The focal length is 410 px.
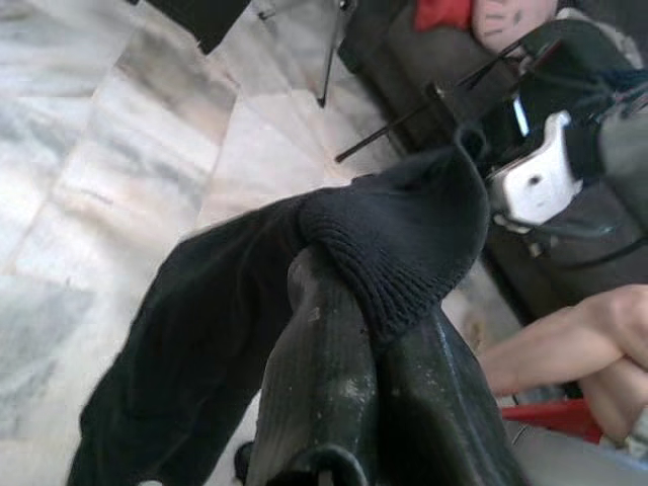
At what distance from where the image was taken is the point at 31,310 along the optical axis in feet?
2.108

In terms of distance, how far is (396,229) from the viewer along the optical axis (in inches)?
3.33

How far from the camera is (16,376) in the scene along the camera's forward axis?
1.947ft

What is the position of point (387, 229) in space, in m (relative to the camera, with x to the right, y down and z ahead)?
(0.012, -0.003, 0.082)

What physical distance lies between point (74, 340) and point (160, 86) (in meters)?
0.671

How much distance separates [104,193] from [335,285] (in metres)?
0.870

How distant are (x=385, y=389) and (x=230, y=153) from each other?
3.529 feet

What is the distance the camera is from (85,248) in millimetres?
738

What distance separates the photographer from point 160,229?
0.842 meters

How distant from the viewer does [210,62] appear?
3.965 feet

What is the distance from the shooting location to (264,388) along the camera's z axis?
0.062 meters

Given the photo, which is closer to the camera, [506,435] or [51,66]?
[506,435]

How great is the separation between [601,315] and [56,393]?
2.948ft

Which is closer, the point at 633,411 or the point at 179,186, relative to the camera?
the point at 633,411

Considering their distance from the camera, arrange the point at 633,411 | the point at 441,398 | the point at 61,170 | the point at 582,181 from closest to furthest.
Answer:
the point at 441,398
the point at 582,181
the point at 633,411
the point at 61,170

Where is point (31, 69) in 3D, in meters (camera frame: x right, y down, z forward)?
(-0.613, -0.358, 0.852)

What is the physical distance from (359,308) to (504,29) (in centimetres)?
164.2

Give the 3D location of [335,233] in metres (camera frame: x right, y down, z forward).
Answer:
(0.001, -0.002, 0.077)

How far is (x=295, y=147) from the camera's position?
1.254m

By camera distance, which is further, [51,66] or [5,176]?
[51,66]

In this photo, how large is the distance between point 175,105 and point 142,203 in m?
0.324

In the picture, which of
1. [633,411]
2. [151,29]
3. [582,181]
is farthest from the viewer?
[151,29]

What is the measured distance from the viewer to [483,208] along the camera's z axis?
9.8 centimetres
